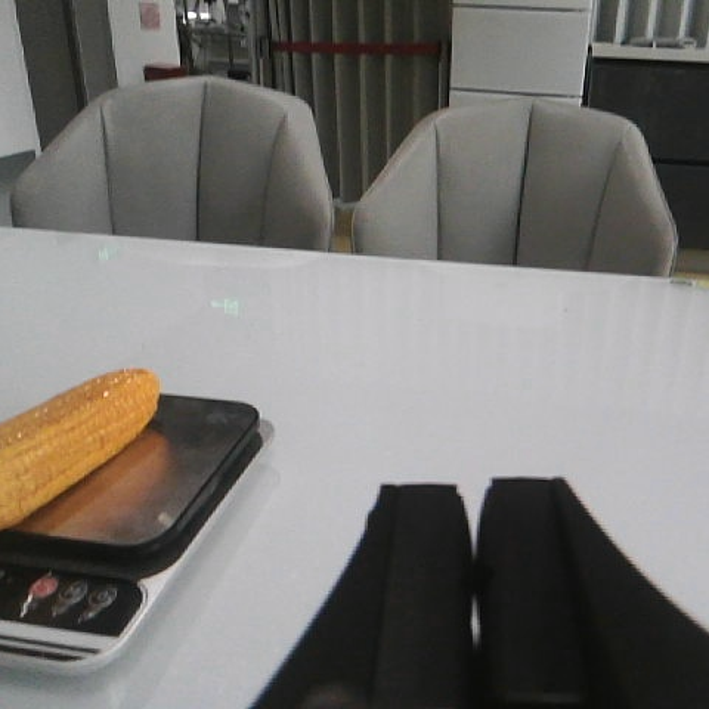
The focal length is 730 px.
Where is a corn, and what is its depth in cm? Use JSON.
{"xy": [42, 451], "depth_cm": 35.5}
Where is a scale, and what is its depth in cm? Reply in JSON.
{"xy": [79, 575], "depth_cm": 34.1}
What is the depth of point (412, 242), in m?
1.154
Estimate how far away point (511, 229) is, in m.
1.190
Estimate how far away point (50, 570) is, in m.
0.342
